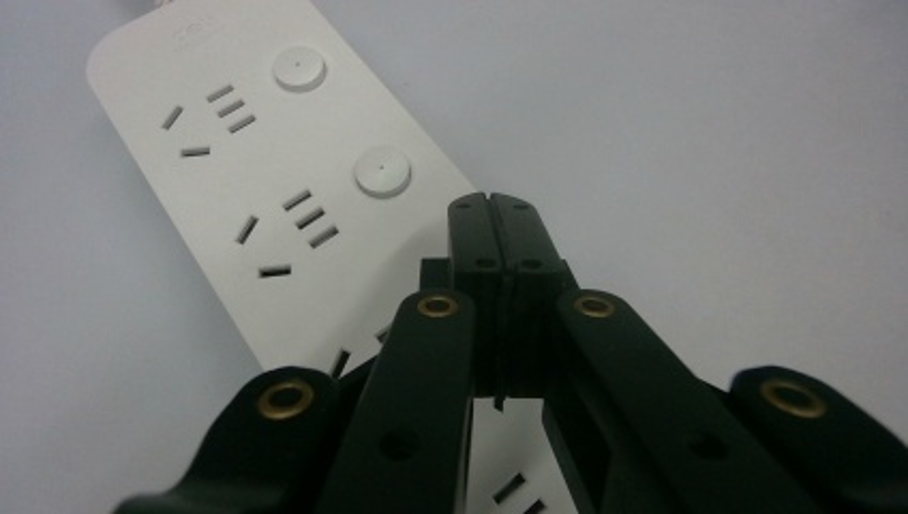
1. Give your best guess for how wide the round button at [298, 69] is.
1.5 centimetres.
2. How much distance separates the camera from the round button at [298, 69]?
13.0 centimetres.
